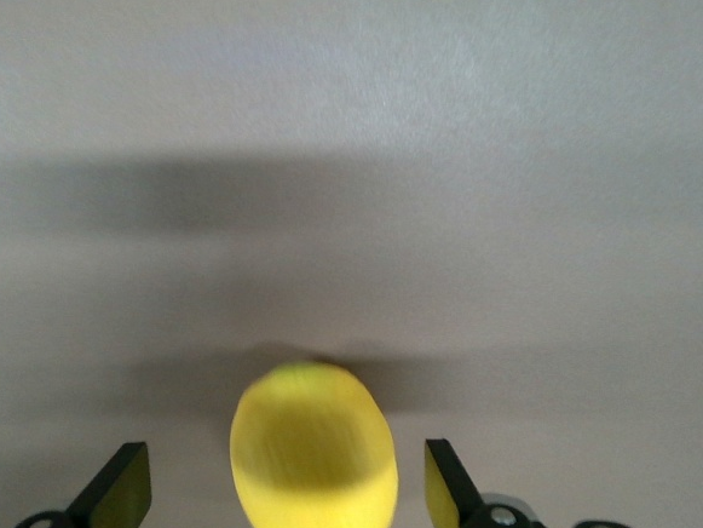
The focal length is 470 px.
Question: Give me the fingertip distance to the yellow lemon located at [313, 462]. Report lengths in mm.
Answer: 15 mm

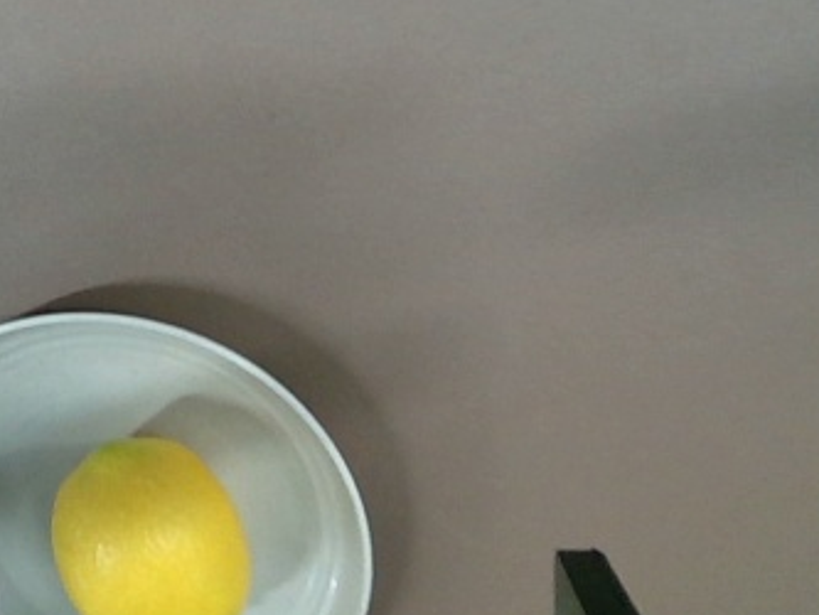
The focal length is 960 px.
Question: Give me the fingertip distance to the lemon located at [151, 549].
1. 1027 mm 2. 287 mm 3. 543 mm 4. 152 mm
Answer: 4

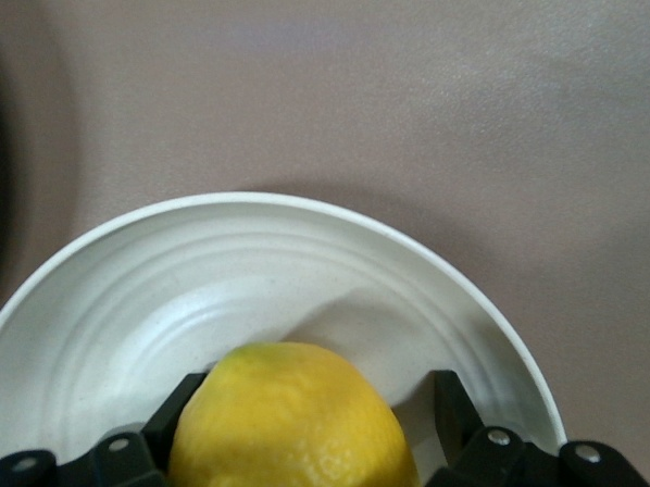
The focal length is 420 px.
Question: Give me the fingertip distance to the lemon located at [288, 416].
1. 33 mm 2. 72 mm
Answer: 2

